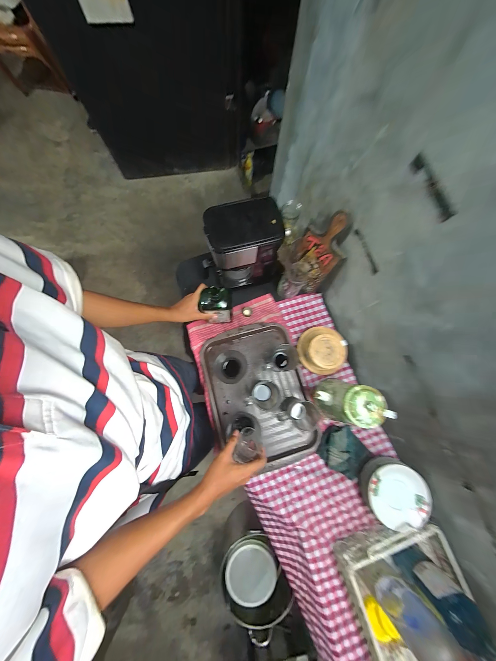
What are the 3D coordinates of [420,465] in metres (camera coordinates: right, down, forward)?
(0.458, 0.358, 0.560)

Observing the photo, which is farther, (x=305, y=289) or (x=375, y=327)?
(x=305, y=289)

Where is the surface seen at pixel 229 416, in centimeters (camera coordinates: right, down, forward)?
(-5.8, 27.0, 66.0)

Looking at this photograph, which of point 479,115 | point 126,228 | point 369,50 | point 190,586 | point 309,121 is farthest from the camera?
point 126,228

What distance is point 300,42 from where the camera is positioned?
606 millimetres

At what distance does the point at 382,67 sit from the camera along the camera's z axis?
38.0 centimetres

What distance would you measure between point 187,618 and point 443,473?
154.7cm

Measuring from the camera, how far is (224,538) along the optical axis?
3.890 feet

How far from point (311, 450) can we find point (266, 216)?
0.681m

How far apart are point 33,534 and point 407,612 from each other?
660mm

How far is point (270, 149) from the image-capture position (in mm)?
2072

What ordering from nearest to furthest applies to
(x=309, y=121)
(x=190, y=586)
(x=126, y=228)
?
(x=309, y=121)
(x=190, y=586)
(x=126, y=228)

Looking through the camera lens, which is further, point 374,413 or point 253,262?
point 253,262

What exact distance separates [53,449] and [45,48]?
2.625m

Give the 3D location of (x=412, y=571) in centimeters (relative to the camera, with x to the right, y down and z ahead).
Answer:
(39.4, 57.8, 50.6)

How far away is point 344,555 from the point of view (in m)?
0.525

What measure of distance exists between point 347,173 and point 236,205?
0.281 meters

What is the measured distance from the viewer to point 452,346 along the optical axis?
389mm

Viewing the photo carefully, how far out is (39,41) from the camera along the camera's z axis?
1.349 metres

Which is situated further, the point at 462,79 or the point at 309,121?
the point at 309,121

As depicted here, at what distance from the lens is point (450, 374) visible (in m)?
0.402

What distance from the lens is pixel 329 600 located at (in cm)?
53.9

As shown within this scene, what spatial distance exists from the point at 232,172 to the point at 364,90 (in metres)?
1.793
